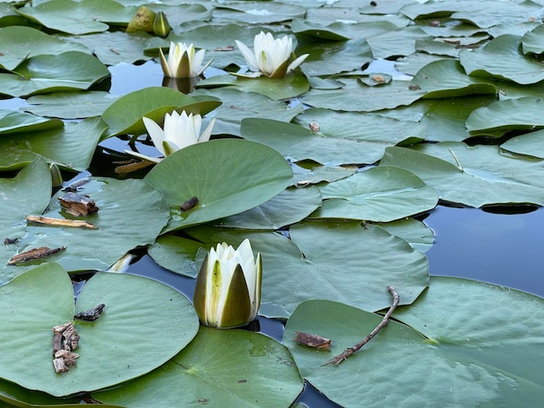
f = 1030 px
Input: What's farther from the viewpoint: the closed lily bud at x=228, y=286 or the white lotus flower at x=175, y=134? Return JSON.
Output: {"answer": "white lotus flower"}
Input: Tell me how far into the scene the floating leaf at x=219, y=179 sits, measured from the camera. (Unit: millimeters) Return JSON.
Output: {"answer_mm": 975}
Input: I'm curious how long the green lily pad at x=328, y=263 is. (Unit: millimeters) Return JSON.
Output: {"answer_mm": 217}
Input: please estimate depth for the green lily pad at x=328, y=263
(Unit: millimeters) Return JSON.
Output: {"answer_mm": 891}
